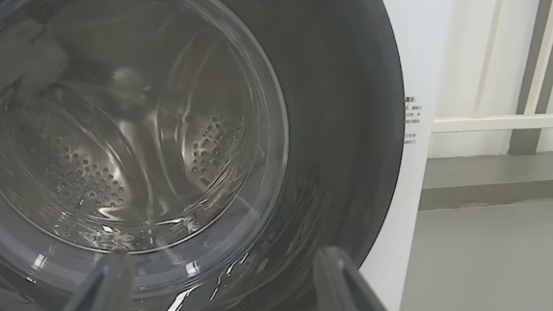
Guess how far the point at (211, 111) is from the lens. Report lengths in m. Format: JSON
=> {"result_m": 0.429}
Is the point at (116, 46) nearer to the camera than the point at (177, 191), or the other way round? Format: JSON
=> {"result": "point at (116, 46)"}
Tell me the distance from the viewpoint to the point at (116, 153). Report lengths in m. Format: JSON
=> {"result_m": 0.439}
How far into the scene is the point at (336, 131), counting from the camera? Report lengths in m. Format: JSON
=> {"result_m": 0.409}
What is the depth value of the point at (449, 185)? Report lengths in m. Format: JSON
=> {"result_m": 1.501}
